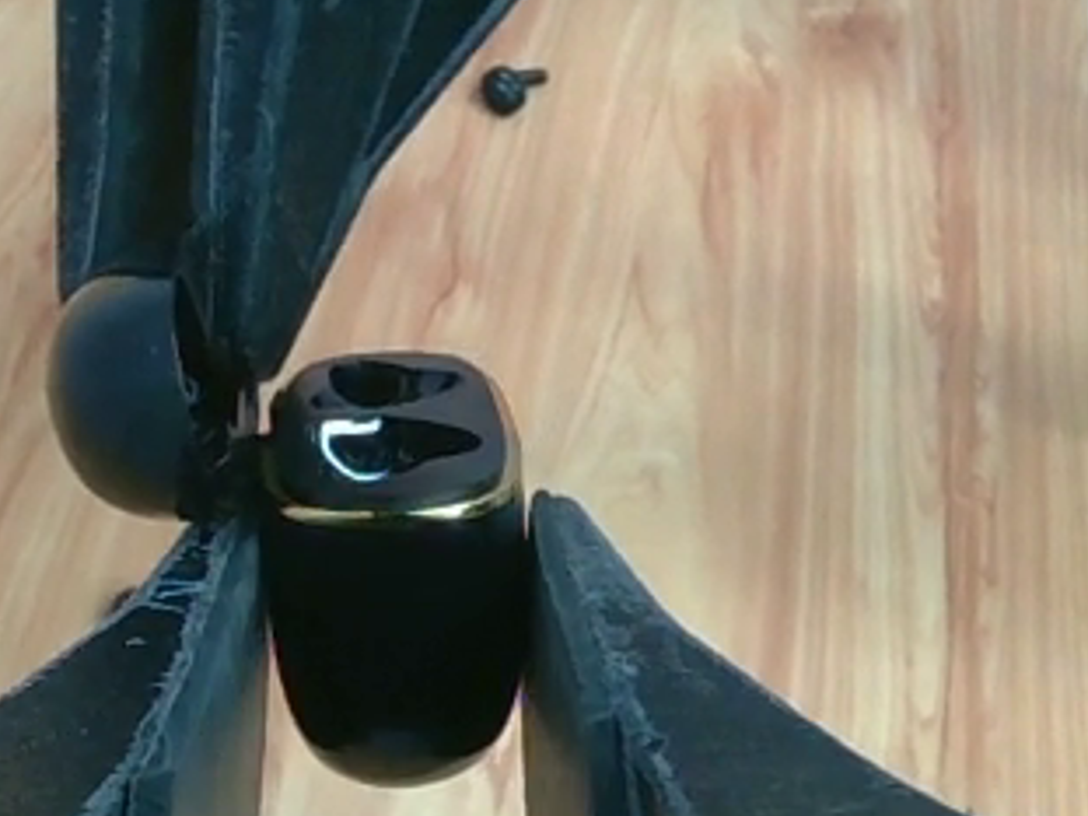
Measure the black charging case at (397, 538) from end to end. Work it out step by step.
True size ≈ 3.8 cm
Endpoints: (391, 351), (405, 785)
Size in pixels = √((405 - 391)² + (785 - 351)²) = 434 px
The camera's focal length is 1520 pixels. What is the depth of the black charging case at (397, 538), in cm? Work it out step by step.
Distance = focal length × true size / size in pixels = 1520 × 3.8 / 434 = 13.3 cm
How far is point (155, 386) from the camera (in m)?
0.134
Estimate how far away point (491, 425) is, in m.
0.132
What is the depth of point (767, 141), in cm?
58.0
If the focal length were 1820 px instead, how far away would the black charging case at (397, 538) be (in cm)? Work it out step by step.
Distance = focal length × true size / size in pixels = 1820 × 3.8 / 434 = 15.9 cm
